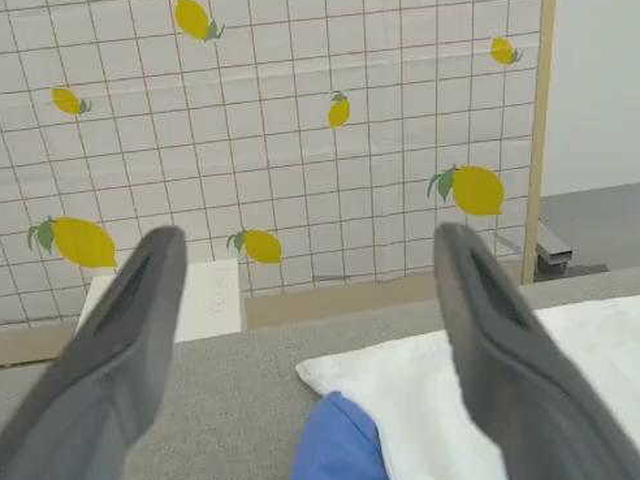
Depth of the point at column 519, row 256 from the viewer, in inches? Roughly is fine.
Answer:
41
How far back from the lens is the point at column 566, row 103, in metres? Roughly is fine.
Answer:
1.11
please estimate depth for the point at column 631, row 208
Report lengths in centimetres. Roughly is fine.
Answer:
130
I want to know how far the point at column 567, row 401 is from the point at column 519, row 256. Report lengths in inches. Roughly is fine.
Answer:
40
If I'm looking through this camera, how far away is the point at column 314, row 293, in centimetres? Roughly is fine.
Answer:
103
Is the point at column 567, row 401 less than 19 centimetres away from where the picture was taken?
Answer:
yes
